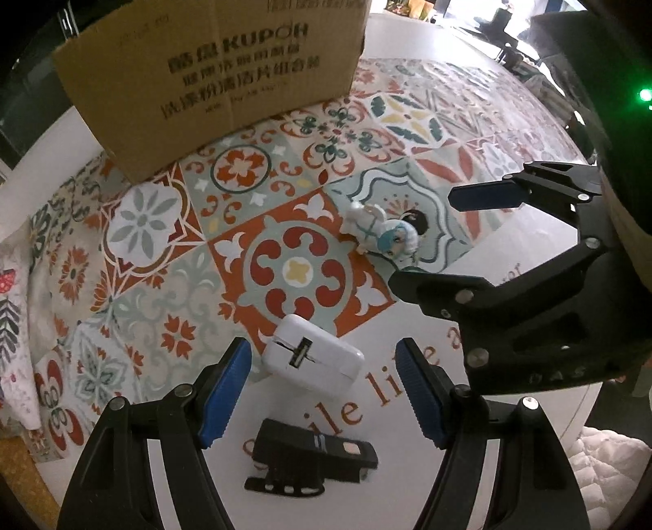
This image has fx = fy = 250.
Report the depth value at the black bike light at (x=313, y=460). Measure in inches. 4.3 in
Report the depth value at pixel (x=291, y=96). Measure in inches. 7.1 in
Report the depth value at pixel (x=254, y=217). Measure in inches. 6.7 in
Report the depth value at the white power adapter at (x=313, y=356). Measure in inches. 4.2 in
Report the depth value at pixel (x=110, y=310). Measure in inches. 5.5 in
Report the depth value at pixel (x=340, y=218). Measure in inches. 6.9 in
